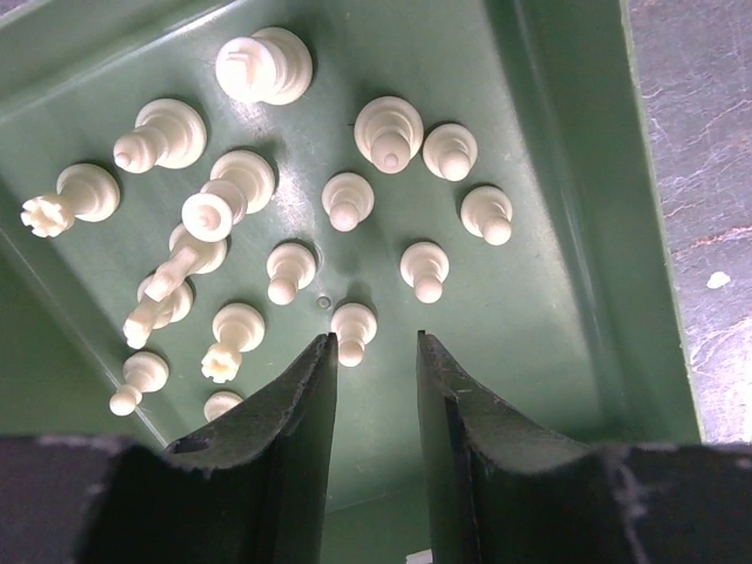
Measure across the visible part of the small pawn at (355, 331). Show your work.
Actual size ≈ 1.8 cm
Opposite edges: (347, 303), (362, 354)
Size in pixels = √((362 − 347)² + (354 − 303)²) = 53 px
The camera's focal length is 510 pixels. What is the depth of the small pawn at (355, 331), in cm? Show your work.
Depth = focal length × actual size / size in pixels = 510 × 1.8 / 53 = 17.3 cm
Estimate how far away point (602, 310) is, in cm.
17.8
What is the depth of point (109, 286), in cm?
17.5
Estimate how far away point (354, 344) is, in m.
0.17
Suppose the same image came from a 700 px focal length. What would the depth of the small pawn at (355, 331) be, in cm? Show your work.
Depth = focal length × actual size / size in pixels = 700 × 1.8 / 53 = 23.8 cm
